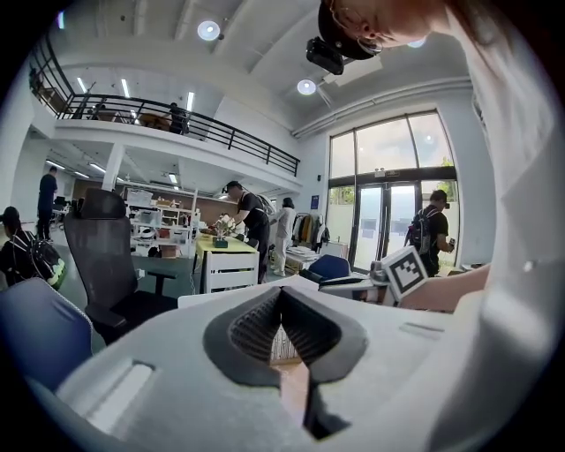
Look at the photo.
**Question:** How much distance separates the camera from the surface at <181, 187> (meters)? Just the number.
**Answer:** 5.54

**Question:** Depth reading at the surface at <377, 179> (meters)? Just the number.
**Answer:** 2.97

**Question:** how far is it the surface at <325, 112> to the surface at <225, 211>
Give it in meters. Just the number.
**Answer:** 7.17

